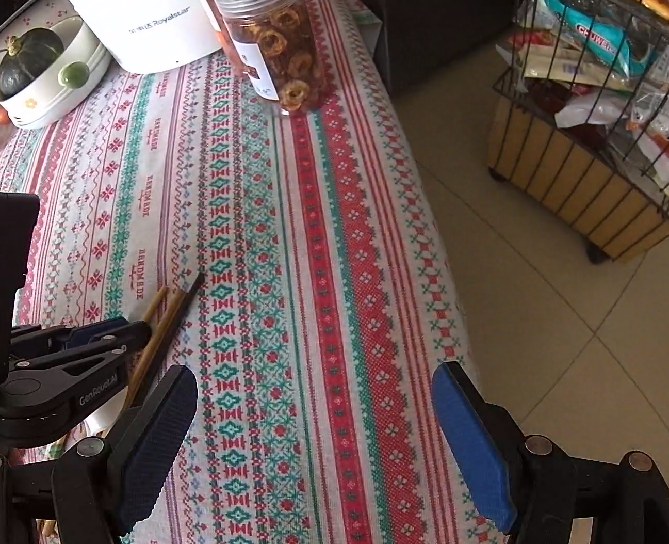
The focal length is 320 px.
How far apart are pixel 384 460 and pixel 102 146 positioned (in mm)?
380

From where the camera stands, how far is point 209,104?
1.057ft

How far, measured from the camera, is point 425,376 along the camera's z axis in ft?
0.678

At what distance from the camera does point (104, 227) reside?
28.9 centimetres

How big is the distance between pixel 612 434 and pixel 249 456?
559mm

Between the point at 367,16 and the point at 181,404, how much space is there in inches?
22.43

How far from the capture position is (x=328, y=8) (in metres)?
0.354

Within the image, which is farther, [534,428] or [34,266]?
[534,428]

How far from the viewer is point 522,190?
23.01 inches

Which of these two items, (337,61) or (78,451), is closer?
(78,451)

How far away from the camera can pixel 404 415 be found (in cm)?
19.9

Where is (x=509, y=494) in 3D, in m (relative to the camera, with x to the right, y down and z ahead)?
(0.037, 0.047, 0.064)

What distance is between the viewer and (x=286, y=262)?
248mm

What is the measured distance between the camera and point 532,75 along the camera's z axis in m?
0.358

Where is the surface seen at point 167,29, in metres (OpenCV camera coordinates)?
(-0.159, -0.234, 0.285)

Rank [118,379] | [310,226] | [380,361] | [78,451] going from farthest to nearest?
1. [310,226]
2. [380,361]
3. [118,379]
4. [78,451]

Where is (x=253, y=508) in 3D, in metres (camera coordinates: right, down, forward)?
(-0.046, 0.141, 0.190)

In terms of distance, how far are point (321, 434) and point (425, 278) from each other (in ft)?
0.369

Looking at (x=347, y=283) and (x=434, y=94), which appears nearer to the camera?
(x=347, y=283)

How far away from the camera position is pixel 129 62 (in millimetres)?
331

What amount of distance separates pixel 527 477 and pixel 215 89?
38.0 cm

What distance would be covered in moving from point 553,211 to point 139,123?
593 mm

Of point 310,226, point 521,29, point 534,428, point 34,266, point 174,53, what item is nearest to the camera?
point 310,226
